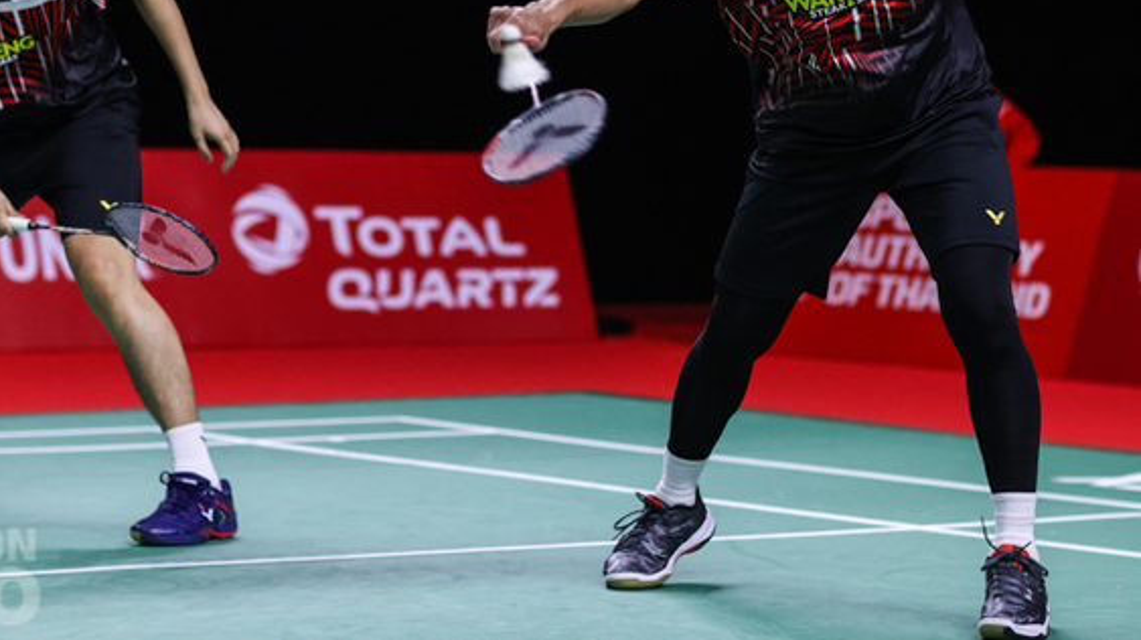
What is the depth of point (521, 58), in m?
5.68
